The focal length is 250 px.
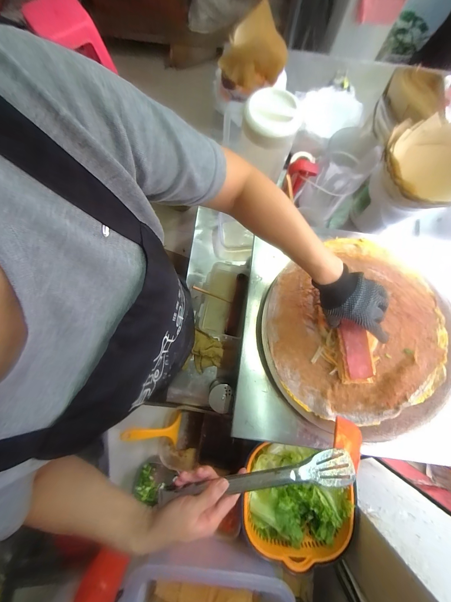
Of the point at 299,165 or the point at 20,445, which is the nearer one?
the point at 20,445

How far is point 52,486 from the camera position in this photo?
340mm

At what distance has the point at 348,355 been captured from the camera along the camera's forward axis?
1.469 ft

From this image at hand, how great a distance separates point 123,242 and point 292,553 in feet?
2.362

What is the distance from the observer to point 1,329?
0.581 feet

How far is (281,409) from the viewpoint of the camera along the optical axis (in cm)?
48.7

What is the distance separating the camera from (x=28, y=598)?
0.570 m

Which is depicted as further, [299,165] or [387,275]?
[299,165]

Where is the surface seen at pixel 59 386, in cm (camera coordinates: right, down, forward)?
(-15.0, 7.7, 22.1)

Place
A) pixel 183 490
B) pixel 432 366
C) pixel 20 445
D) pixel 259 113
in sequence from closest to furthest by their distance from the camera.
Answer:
pixel 20 445 → pixel 183 490 → pixel 432 366 → pixel 259 113

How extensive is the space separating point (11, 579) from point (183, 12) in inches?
108.08

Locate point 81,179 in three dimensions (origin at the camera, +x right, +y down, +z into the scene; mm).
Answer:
(-112, -95, 192)

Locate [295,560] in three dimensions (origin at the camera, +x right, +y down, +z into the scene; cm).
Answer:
(15.0, 55.6, 52.7)

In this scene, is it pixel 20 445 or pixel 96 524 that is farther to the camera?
pixel 96 524

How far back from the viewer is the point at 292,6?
1.477 meters

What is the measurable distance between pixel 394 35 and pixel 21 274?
1847 mm

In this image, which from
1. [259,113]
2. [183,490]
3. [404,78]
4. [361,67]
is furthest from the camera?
[361,67]

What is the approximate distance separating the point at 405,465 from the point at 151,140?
1.145 meters

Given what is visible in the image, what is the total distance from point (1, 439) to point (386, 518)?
71.0 centimetres

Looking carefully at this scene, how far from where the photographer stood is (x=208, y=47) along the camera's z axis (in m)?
1.725

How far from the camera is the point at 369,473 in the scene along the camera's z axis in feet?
2.413

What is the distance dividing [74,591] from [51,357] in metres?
0.702

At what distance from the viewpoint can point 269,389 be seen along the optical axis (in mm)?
496
